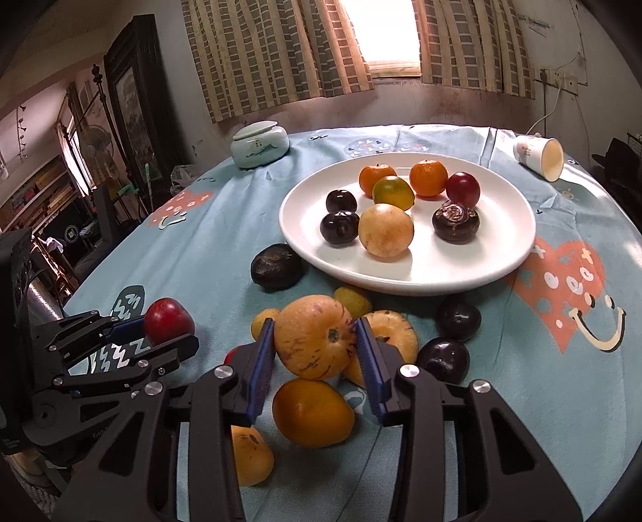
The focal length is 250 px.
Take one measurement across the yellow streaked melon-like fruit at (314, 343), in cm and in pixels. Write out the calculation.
True size ≈ 4.2 cm
Endpoints: (314, 294), (314, 380)
Size in pixels = 380 − 294 = 86 px
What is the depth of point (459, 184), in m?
0.216
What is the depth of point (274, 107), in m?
1.008
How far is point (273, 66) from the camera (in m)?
0.801
